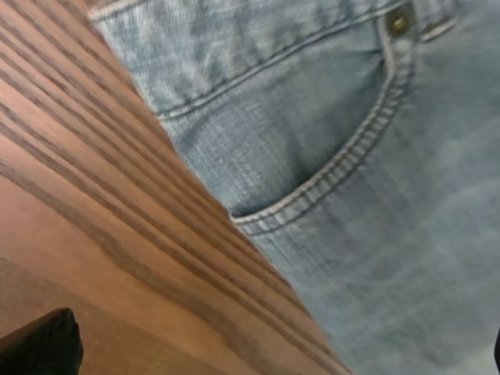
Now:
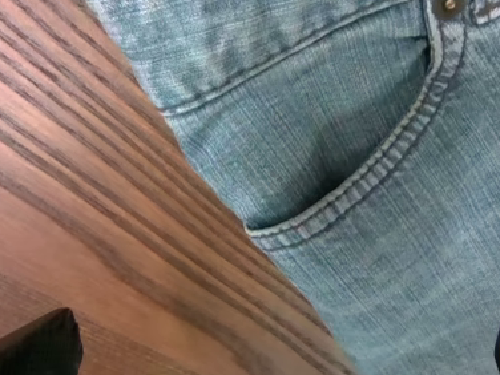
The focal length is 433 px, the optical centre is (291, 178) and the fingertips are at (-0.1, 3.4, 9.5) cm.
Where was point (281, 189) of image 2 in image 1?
[261, 181]
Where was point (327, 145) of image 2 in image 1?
[301, 143]
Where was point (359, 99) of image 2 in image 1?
[327, 103]
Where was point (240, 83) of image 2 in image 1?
[223, 91]
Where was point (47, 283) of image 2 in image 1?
[53, 271]
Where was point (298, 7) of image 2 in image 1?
[271, 28]
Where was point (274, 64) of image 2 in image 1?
[252, 75]
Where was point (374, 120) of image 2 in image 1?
[340, 121]
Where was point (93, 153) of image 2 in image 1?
[96, 152]
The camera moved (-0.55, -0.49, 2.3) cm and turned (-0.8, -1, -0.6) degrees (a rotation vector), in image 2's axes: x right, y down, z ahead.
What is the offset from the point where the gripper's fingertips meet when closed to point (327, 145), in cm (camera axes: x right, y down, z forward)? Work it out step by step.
Same point in image 1: (301, 143)
Lens distortion: small
Without the rotation = (301, 143) rotated by (0.8, 1, 0.6) degrees = (309, 137)
Parallax in x = 309 − 327 = -18 px
Pixels from centre = 309 − 291 = 18 px
Depth = (focal length × move right − pixels from centre × move ahead) ÷ parallax = (433 × (-0.55) − 18 × 2.3) ÷ (-18) = (-238.15 − 41.4) ÷ (-18) = -279.55 ÷ (-18) = 15.5 cm
Right of the camera = (x − centre x) × depth ÷ focal length = (327 − 291) × 15.5 ÷ 433 = 1.3 cm
Down from the camera = (y − centre y) × depth ÷ focal length = (145 − 178) × 15.5 ÷ 433 = -1.2 cm
From the fingertips = (right, down, depth) − fingertips = (1.3, -1.2, 15.5) − (-0.1, 3.4, 9.5) = (1.4, -4.6, 6.0) cm
If I closed now, would that point be between the fingertips? no
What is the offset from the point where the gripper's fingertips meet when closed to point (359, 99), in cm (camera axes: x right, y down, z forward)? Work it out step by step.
Same point in image 1: (327, 103)
Lens distortion: small
Without the rotation = (327, 103) rotated by (0.8, 1, 0.6) degrees = (336, 97)
Parallax in x = 336 − 359 = -23 px
Pixels from centre = 336 − 291 = 45 px
Depth = (focal length × move right − pixels from centre × move ahead) ÷ parallax = (433 × (-0.55) − 45 × 2.3) ÷ (-23) = (-238.15 − 103.5) ÷ (-23) = -341.65 ÷ (-23) = 14.9 cm
Right of the camera = (x − centre x) × depth ÷ focal length = (359 − 291) × 14.9 ÷ 433 = 2.3 cm
Down from the camera = (y − centre y) × depth ÷ focal length = (99 − 178) × 14.9 ÷ 433 = -2.7 cm
From the fingertips = (right, down, depth) − fingertips = (2.3, -2.7, 14.9) − (-0.1, 3.4, 9.5) = (2.4, -6.1, 5.4) cm
If I closed now, would that point be between the fingertips? no
